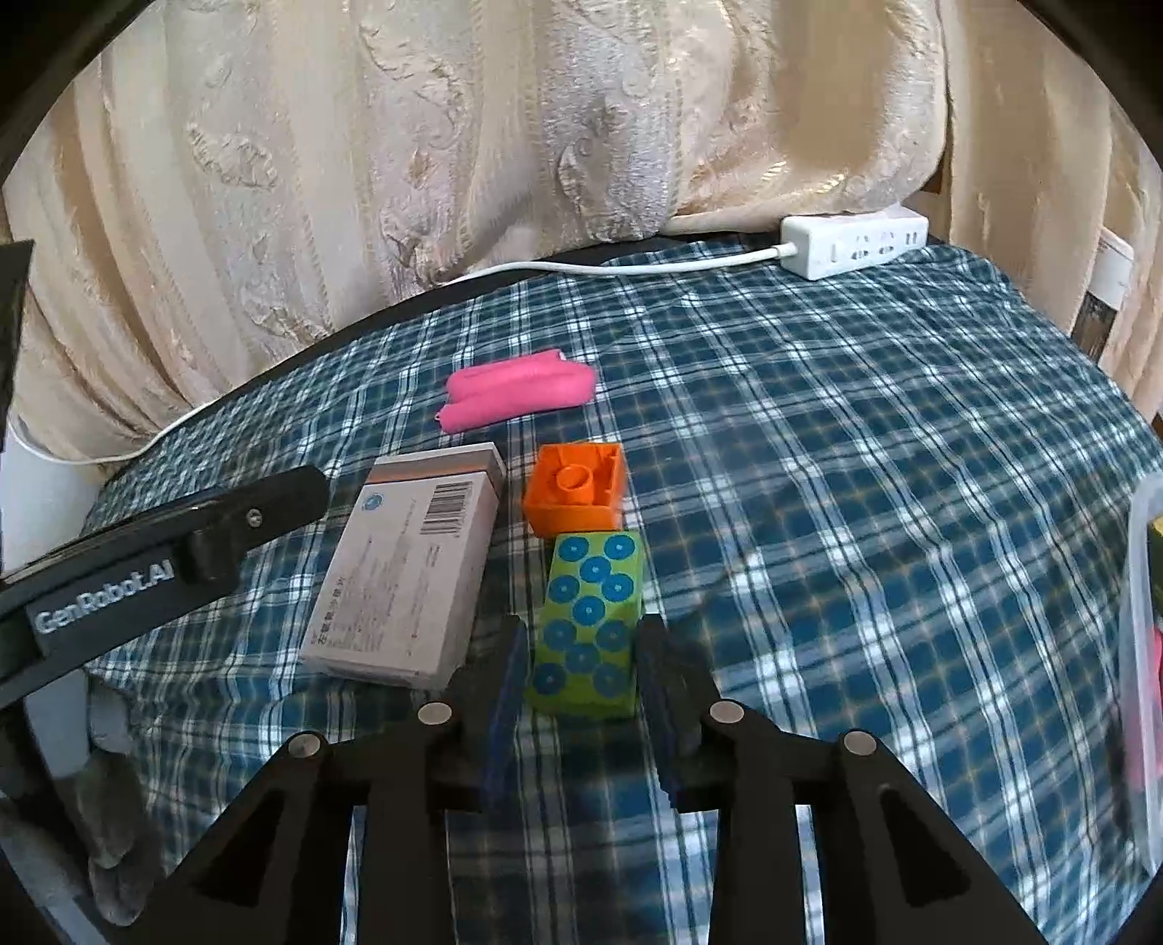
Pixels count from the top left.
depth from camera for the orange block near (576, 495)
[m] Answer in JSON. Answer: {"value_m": 0.151}
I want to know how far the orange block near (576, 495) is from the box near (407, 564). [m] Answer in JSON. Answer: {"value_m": 0.065}
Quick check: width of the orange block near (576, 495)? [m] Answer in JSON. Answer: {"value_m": 0.036}
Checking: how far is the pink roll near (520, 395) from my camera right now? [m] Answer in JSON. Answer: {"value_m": 0.208}
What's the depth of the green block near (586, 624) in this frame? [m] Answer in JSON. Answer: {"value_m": 0.130}
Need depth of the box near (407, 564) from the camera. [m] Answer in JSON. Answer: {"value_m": 0.151}
